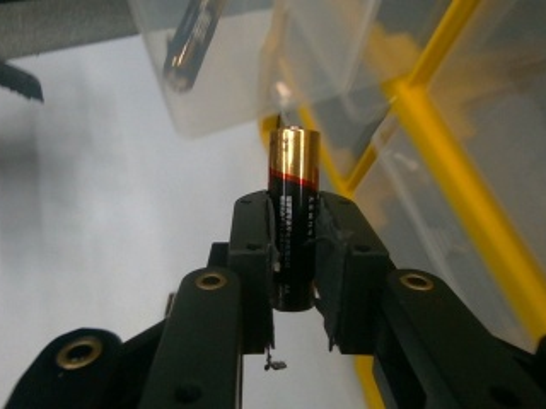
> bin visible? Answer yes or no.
Yes
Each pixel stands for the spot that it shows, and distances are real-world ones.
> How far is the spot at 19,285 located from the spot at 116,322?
9.5 centimeters
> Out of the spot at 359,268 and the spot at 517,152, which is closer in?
The spot at 359,268
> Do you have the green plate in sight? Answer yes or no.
No
